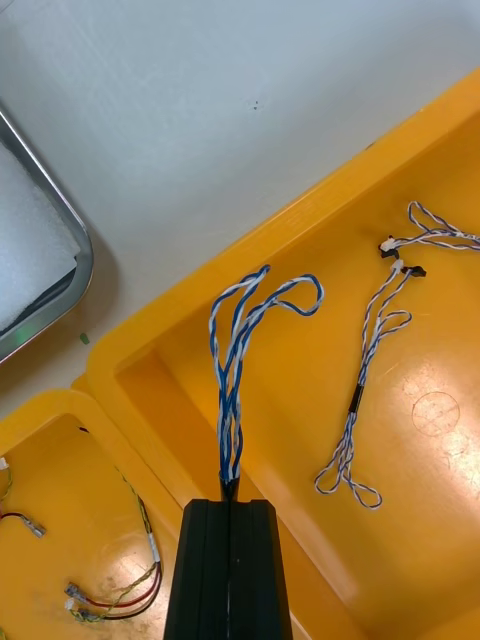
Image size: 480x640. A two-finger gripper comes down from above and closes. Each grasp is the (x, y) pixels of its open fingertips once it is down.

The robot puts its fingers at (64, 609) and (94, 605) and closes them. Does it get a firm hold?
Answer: Yes

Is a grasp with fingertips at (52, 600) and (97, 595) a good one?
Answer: Yes

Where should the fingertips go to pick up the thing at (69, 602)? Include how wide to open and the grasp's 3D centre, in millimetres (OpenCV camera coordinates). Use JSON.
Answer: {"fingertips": [[59, 607], [94, 599]], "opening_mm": 29, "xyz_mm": [-120, 220, 302]}

